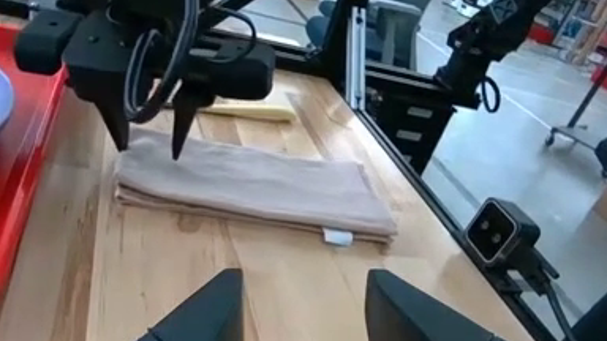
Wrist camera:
Q: Ranking pixel (38, 261) and pixel (307, 183) by distance from the camera, which comes out farther?
A: pixel (307, 183)
Q: By what amount is pixel (328, 319) deeper than pixel (97, 303) (meters)?
A: 0.052
Q: What distance separates pixel (169, 120) from the camera (meters)?
A: 0.518
Q: checking depth order, pixel (127, 322) or pixel (286, 19) nearer the camera?
A: pixel (127, 322)
Q: What's the length of the vector from pixel (328, 319) to pixel (127, 322) (meters)?
A: 0.130
